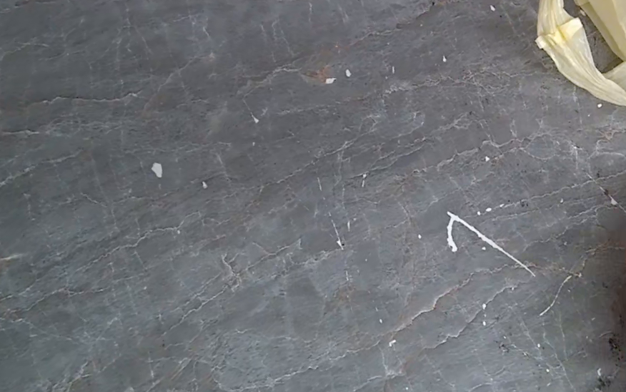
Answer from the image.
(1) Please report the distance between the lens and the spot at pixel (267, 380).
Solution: 31.9cm
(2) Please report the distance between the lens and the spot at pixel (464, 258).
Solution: 31.0cm
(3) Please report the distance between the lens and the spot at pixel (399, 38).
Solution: 35.5cm
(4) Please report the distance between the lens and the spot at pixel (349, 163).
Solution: 34.0cm
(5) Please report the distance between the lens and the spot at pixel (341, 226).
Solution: 33.1cm
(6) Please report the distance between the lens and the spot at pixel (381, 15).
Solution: 36.2cm
